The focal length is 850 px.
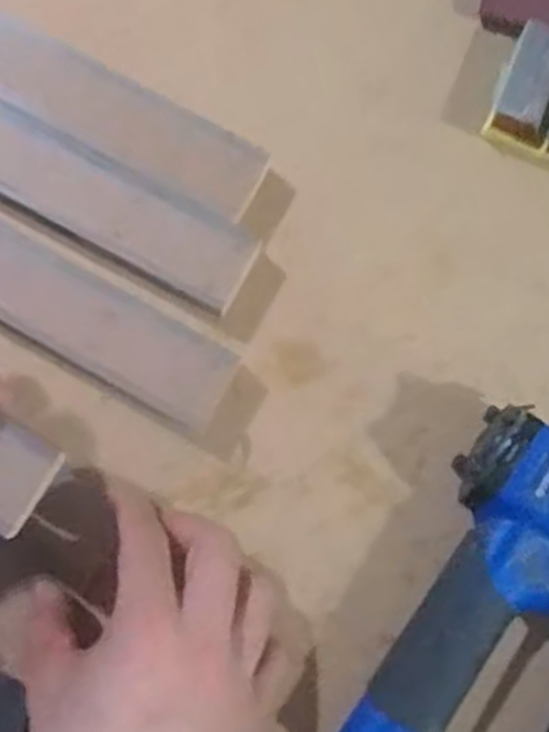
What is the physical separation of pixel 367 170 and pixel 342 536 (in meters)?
0.184

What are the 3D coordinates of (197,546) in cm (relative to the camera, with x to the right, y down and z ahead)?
(-3.4, 7.7, 37.7)

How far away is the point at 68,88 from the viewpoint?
16.49 inches

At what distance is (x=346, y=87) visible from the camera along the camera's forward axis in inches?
17.35

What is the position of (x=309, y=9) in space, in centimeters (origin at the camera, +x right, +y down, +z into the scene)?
(1.9, -19.2, 44.5)

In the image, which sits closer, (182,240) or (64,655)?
(64,655)

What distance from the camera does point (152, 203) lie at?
412mm

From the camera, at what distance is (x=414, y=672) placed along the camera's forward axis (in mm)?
385

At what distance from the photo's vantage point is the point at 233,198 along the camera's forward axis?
413mm

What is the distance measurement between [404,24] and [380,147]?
69 mm

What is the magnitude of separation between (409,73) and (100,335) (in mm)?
211

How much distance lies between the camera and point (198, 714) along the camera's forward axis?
33.3 centimetres

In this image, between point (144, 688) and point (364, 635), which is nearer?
point (144, 688)

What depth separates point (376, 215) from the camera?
0.438 m

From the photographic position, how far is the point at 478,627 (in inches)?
15.10

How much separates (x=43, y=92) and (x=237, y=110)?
99 millimetres

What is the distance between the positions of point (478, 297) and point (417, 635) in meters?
0.163

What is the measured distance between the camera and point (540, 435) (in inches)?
15.09

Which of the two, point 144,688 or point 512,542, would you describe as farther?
point 512,542

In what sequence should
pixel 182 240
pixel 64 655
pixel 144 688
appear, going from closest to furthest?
pixel 144 688 < pixel 64 655 < pixel 182 240

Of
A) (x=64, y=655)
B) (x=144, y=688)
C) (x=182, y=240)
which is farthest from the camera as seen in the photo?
(x=182, y=240)

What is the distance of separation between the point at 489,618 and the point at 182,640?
13.5 cm

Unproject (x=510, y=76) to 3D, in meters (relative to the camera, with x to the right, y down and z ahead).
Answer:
(0.121, -0.149, 0.429)
